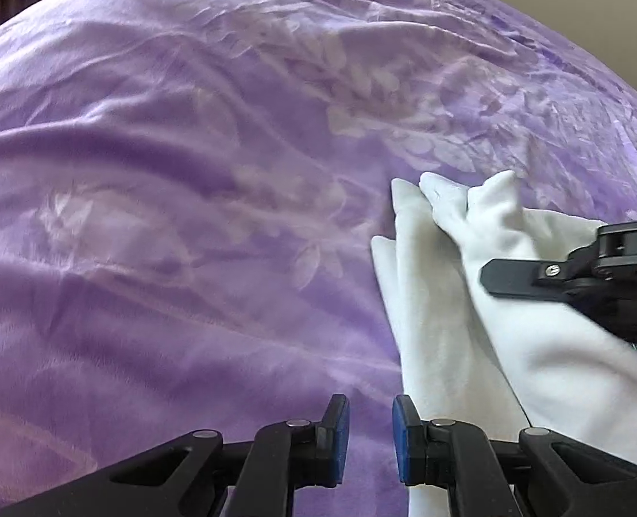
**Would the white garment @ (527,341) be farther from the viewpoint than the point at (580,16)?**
No.

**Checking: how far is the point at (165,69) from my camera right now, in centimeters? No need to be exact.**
24 centimeters.

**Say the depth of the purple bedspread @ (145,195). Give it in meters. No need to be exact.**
0.20 meters.

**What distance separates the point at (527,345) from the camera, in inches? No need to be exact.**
7 inches.

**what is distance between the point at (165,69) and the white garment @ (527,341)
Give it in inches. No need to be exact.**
10 inches.

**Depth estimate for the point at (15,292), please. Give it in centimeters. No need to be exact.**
14 centimeters.

